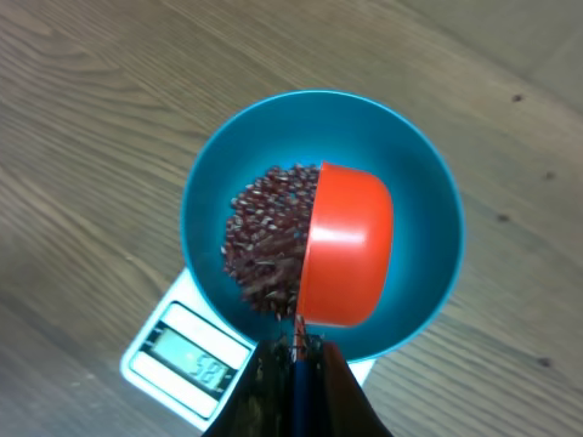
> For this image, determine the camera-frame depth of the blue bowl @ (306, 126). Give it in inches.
10.8
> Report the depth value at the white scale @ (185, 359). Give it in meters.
0.275
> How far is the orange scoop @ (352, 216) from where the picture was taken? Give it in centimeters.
13.0
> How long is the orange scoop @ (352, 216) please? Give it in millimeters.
54
